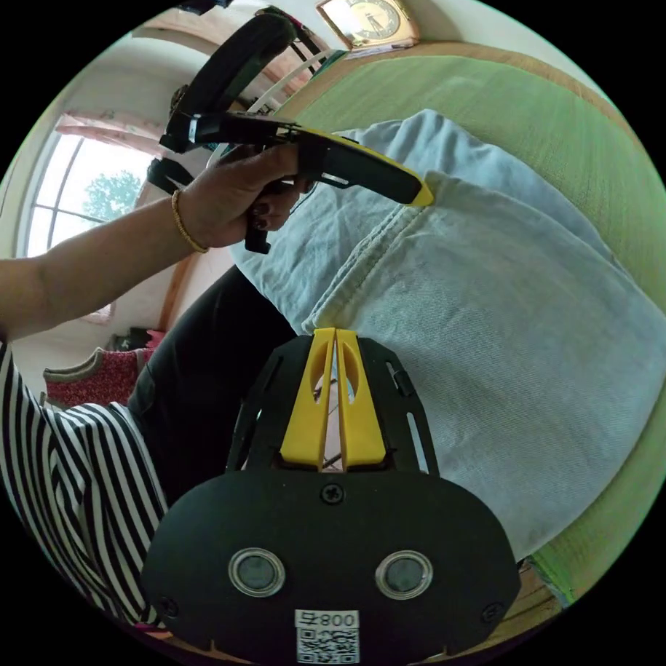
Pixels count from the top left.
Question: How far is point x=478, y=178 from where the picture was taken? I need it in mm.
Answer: 179

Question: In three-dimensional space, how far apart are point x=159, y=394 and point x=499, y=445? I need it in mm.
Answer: 513

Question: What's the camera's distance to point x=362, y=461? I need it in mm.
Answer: 59

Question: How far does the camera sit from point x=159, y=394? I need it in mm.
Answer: 300

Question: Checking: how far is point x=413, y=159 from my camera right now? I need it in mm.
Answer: 224

